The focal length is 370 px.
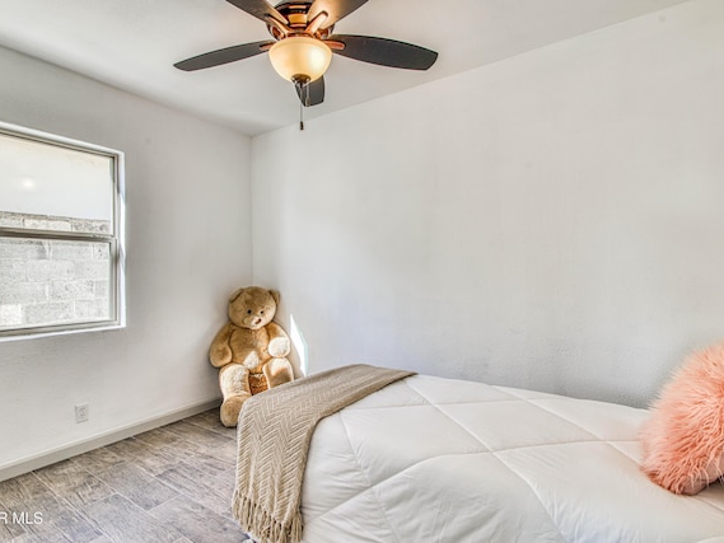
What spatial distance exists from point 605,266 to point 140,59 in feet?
9.55

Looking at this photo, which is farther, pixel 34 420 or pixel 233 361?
pixel 233 361

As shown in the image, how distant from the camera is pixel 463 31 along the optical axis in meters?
2.00

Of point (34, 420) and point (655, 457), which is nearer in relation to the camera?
point (655, 457)

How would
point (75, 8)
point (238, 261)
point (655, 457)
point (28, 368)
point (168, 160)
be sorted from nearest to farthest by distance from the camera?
1. point (655, 457)
2. point (75, 8)
3. point (28, 368)
4. point (168, 160)
5. point (238, 261)

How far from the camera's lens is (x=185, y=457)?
96.2 inches

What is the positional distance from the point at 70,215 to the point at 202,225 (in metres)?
0.92

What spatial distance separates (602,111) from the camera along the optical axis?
2000 mm

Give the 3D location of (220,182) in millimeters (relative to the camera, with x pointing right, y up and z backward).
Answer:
(-1271, 800, -3354)

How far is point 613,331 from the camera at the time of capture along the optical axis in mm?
1984

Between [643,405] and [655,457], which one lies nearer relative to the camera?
[655,457]

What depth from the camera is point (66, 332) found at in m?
2.42

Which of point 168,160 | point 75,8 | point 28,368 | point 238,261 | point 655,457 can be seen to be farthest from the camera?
point 238,261

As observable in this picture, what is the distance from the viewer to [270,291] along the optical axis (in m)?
3.36

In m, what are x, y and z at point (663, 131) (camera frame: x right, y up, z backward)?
(1.49, 0.69, -1.86)

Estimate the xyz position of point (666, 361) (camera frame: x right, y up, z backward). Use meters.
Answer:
(1.51, -0.45, -1.86)

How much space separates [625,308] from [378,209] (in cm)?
164

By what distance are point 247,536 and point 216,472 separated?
62 cm

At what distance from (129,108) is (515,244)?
285 cm

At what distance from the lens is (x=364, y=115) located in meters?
2.85

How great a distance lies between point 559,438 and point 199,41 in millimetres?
2551

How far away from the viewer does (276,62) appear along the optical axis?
5.03 feet

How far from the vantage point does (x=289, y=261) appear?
3.33 metres
